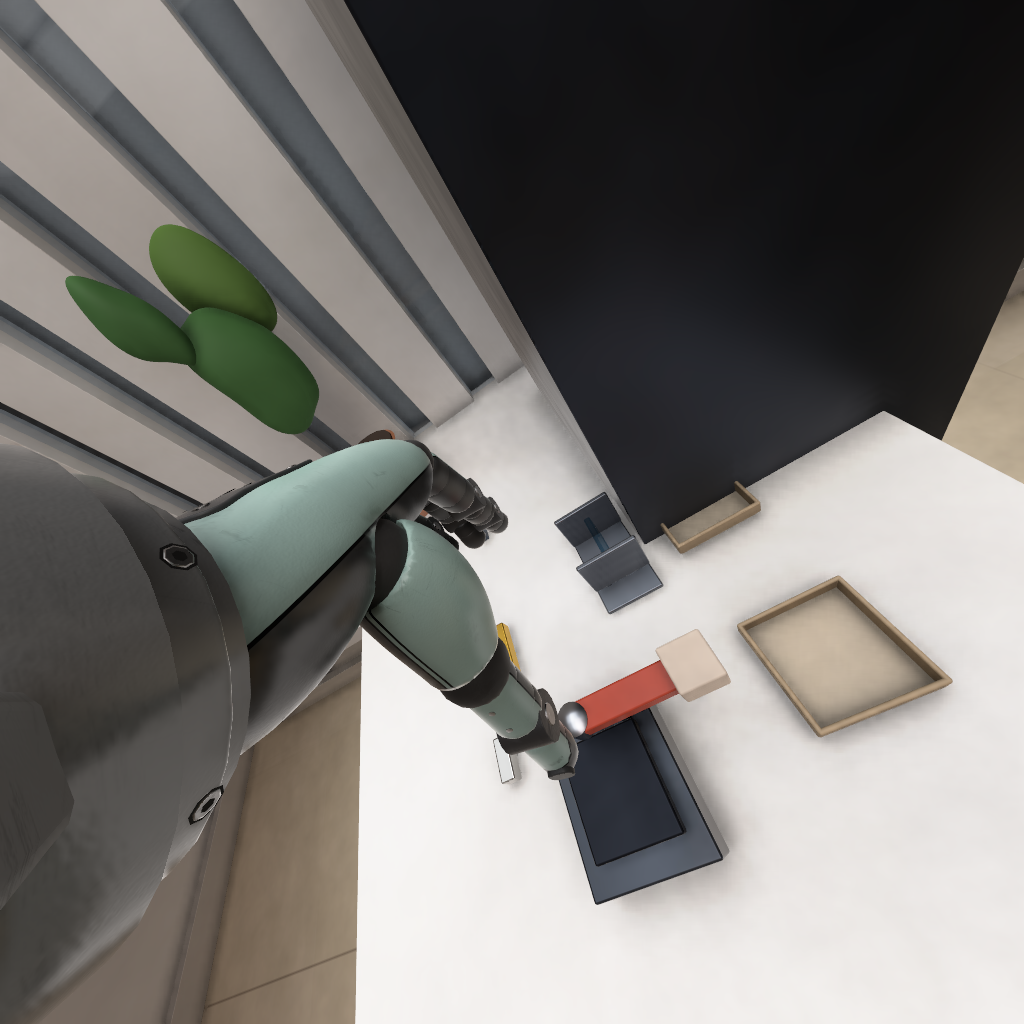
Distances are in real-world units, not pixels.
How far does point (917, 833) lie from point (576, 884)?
238 millimetres

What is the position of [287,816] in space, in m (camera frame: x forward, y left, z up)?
(1.381, 0.821, -1.113)

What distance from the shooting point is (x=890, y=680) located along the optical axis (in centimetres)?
27.7

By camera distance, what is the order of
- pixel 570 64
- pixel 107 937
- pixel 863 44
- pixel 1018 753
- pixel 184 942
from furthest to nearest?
pixel 184 942 > pixel 1018 753 > pixel 863 44 > pixel 570 64 > pixel 107 937

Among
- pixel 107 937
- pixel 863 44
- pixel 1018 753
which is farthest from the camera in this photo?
pixel 1018 753

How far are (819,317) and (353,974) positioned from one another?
1.688m

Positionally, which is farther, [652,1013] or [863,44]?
[652,1013]

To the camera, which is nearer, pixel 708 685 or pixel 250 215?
pixel 708 685

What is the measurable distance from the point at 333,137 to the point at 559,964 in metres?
0.910

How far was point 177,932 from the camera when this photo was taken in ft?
4.002

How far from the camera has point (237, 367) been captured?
0.459m

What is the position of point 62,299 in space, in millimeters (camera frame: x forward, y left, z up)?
(538, 640, 303)

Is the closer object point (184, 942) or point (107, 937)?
point (107, 937)

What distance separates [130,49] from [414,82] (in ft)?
1.871

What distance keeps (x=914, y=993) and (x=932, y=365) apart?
18.26 inches

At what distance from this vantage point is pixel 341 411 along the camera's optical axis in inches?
29.57

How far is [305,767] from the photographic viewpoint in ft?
4.786

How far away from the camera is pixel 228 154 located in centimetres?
48.6

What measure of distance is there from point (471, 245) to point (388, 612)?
0.815 feet

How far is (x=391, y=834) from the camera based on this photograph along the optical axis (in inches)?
16.05

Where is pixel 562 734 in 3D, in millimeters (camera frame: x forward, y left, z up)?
(132, -18, -78)

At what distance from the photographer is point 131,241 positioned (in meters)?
0.517

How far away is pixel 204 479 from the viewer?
773mm
